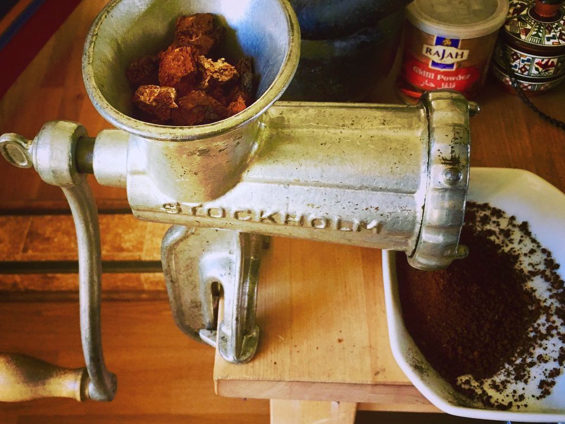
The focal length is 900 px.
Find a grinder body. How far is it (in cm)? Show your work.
Pixel: (304, 176)
Opposite edges: (96, 176), (466, 173)
Size in the image = sqrt((466 - 96)^2 + (176 - 173)^2) = 370 px
Physical size: about 18.8 cm
Depth = focal length * physical size / size in the image = 900 * 18.8 / 370 = 45.7 cm
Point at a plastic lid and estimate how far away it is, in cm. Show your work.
Pixel: (458, 5)
Opposite edges: (407, 6), (508, 6)
Size in the image = 508 - 407 = 101 px
Physical size: about 6.6 cm
Depth = focal length * physical size / size in the image = 900 * 6.6 / 101 = 58.8 cm
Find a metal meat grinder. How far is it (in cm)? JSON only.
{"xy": [232, 173], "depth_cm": 45.0}
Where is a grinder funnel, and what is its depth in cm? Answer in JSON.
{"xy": [154, 32], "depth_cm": 45.7}
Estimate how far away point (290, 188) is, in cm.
45.7
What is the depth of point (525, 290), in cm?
54.2
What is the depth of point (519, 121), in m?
0.64
